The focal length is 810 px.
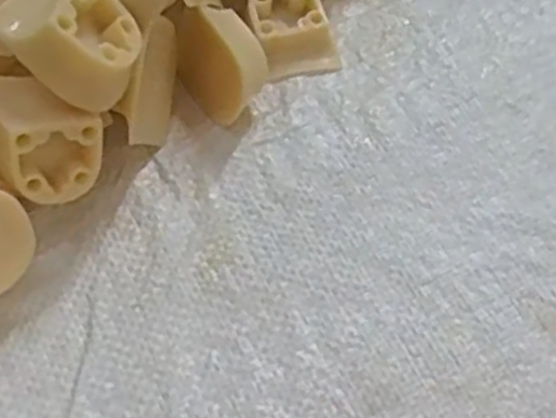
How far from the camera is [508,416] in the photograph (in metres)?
0.271

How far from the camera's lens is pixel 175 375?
0.893 ft

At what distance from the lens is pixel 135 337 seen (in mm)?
278

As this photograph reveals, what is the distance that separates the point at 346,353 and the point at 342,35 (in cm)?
14.4

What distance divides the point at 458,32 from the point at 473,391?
15.9 cm

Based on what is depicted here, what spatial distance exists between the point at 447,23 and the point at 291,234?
0.411ft

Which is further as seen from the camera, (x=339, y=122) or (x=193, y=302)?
(x=339, y=122)

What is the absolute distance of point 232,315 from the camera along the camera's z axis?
0.934 feet

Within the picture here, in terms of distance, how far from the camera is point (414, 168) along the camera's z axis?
319mm

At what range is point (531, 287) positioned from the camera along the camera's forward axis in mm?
295

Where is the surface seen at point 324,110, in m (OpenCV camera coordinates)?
(0.019, -0.040, 0.329)

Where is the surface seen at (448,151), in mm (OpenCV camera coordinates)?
(68, -23, 324)

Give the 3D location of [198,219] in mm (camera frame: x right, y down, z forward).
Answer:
(-30, 4, 302)

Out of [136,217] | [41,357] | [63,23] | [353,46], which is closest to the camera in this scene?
[63,23]

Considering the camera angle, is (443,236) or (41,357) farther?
(443,236)

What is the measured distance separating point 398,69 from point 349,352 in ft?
0.419

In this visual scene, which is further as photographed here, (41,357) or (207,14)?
(207,14)

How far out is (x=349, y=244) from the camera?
0.301 m

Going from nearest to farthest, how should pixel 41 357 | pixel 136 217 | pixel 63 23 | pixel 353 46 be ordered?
pixel 63 23, pixel 41 357, pixel 136 217, pixel 353 46

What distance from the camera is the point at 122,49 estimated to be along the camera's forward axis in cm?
25.9

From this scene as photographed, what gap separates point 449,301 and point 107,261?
4.90 inches

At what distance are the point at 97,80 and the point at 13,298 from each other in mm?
86

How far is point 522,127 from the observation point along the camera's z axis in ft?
1.090
